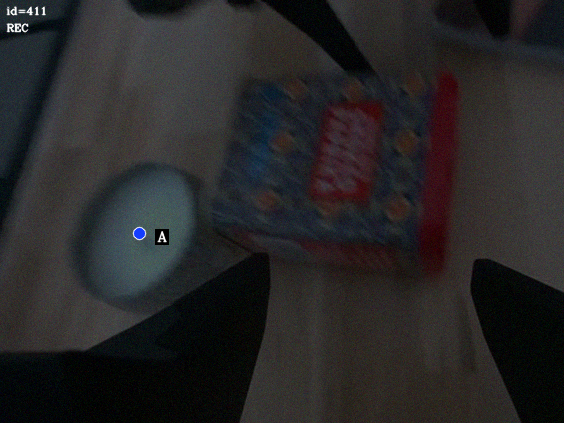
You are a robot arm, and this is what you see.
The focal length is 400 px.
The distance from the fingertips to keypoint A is 106 mm.
